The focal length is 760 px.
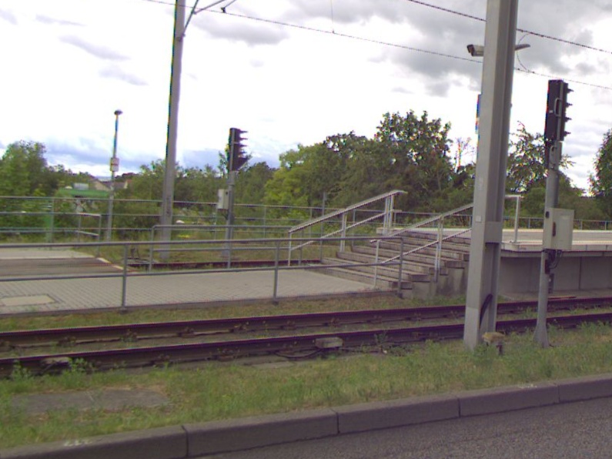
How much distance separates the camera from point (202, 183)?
31.0 meters

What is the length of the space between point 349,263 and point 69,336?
6.84 m

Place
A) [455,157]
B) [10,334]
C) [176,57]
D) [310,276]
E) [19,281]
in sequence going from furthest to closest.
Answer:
[455,157]
[176,57]
[310,276]
[19,281]
[10,334]

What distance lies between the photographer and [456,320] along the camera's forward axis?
10.9m

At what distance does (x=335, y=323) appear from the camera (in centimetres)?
1147

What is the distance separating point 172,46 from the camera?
19586mm

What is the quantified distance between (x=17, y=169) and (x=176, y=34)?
9919mm

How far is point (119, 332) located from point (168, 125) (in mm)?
10163

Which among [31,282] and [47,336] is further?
[31,282]

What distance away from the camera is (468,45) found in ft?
31.4

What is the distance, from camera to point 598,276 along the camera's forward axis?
16.4 m

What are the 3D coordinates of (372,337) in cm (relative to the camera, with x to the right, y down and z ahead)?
(91, 140, 1022)

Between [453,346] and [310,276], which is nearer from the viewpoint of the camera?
[453,346]

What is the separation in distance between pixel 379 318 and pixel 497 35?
462 cm

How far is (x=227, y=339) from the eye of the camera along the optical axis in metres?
9.45

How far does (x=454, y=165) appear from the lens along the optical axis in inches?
2720

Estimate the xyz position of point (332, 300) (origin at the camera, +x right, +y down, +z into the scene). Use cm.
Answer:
(47, 115, 1286)

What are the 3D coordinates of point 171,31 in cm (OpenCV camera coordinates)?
(-332, -481, 1955)

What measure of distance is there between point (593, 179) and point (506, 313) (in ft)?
96.6

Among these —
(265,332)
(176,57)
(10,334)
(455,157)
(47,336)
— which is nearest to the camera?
(47,336)

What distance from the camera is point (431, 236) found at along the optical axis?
14249 millimetres

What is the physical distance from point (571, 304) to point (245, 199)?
14922 millimetres

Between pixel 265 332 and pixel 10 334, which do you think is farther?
pixel 265 332
